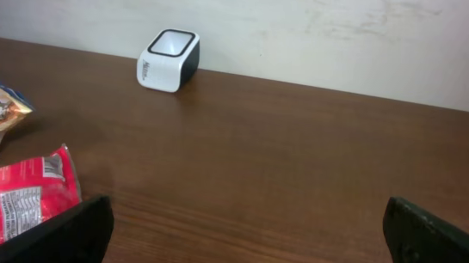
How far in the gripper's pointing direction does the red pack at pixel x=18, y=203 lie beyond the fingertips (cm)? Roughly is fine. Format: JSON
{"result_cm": 11}
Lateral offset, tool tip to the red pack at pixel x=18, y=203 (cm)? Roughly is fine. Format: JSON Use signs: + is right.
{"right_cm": -20}
